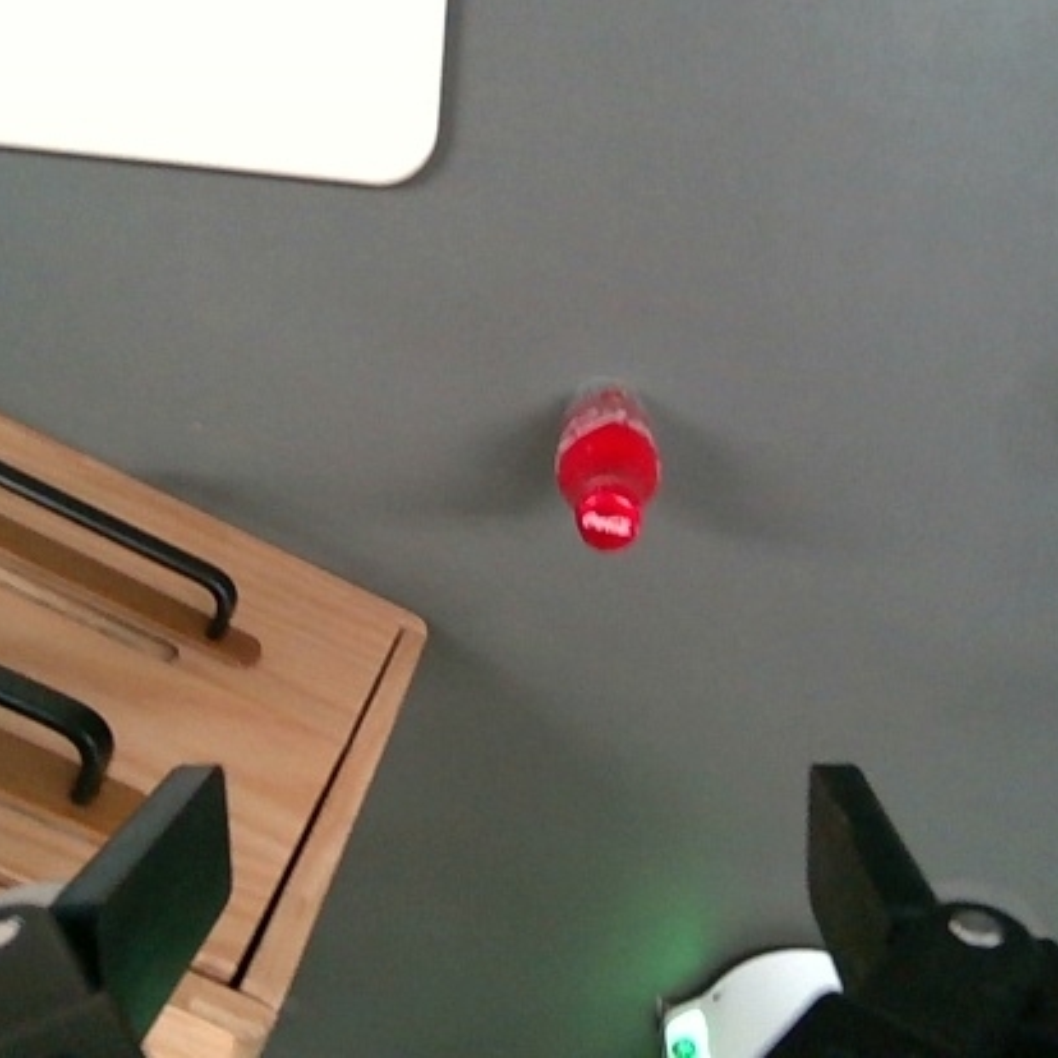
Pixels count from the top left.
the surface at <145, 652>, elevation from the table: 6.5 inches
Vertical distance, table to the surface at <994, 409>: 0.0 inches
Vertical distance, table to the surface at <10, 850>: 11.9 inches
